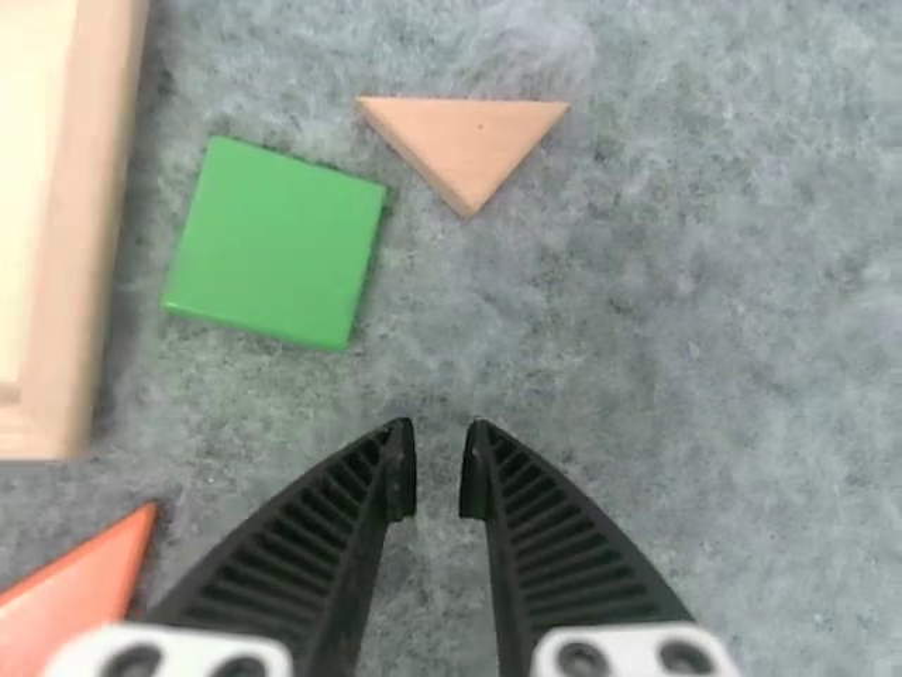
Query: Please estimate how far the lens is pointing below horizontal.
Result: 76 deg
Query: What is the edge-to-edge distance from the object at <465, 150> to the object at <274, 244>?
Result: 9 millimeters
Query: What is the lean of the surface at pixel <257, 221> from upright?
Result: 89 deg
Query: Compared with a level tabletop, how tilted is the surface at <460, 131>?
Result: 1 deg
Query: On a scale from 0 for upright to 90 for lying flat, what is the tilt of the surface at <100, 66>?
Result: 64 deg
